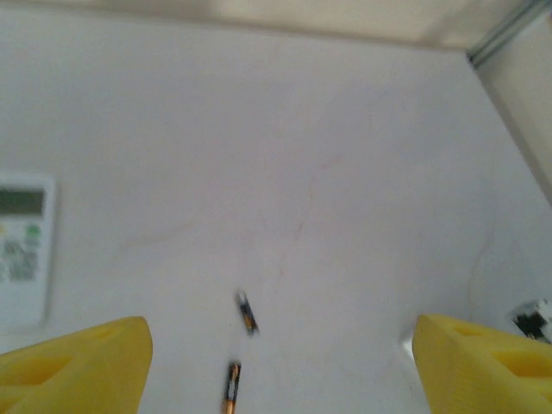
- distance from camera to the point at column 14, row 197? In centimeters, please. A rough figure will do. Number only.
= 28
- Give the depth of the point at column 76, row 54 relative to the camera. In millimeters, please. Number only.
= 373
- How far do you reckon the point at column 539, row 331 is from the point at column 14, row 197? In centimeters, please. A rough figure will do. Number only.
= 48
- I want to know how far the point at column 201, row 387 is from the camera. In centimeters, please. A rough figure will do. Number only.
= 29
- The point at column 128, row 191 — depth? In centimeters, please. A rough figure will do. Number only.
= 34
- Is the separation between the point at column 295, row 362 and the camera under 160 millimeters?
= No
